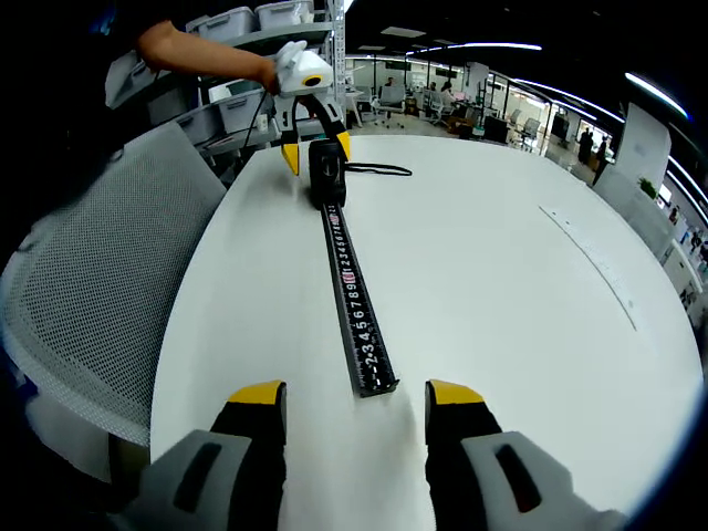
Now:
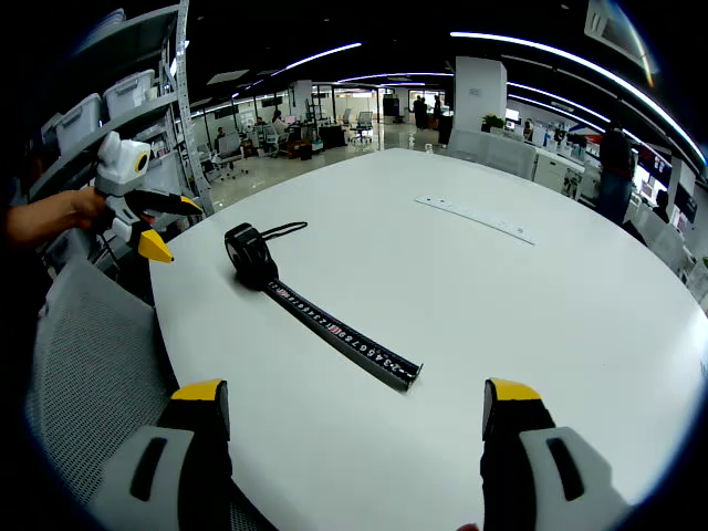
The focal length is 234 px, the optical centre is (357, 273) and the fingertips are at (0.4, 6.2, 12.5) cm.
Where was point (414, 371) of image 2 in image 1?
[386, 383]
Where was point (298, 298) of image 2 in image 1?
[343, 230]
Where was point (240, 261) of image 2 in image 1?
[313, 173]
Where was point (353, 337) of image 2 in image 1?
[359, 297]
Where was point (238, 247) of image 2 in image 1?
[314, 157]
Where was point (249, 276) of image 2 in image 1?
[316, 191]
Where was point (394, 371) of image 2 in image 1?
[366, 364]
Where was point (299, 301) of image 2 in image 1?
[342, 233]
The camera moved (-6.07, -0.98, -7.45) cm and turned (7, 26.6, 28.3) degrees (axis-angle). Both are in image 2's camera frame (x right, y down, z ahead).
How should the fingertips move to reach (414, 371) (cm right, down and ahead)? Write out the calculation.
Match in image 1: (386, 383)
Lens distortion: small
With the camera's turn undone = (386, 383) rotated by (-7, -26.6, -28.3) degrees = (338, 417)
Parallax in x = 338 − 414 = -76 px
Pixels from centre = 338 − 357 = -19 px
Depth = (focal length × move right − pixels from centre × move ahead) / parallax = (234 × (-6.07) − (-19) × (-7.45)) / (-76) = (-1420.38 − 141.55) / (-76) = -1561.93 / (-76) = 20.6 cm
Right of the camera ≈ 5.4 cm
Down from the camera ≈ 9.4 cm
Offset = (right, down, depth) − fingertips = (5.4, 9.4, 20.6) − (0.4, 6.2, 12.5) = (5.0, 3.2, 8.1) cm
Would the fingertips close on that exact spot? no
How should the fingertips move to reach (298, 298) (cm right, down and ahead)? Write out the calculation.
Match in image 1: (343, 230)
Lens distortion: small
With the camera's turn undone = (343, 230) rotated by (-7, -26.6, -28.3) degrees = (212, 297)
Parallax in x = 212 − 298 = -86 px
Pixels from centre = 212 − 357 = -145 px
Depth = (focal length × move right − pixels from centre × move ahead) / parallax = (234 × (-6.07) − (-145) × (-7.45)) / (-86) = (-1420.38 − 1080.25) / (-86) = -2500.63 / (-86) = 29.1 cm
Right of the camera ≈ -7.6 cm
Down from the camera ≈ 3.2 cm
Offset = (right, down, depth) − fingertips = (-7.6, 3.2, 29.1) − (0.4, 6.2, 12.5) = (-8.0, -3.0, 16.6) cm
Would the fingertips close on that exact spot? no
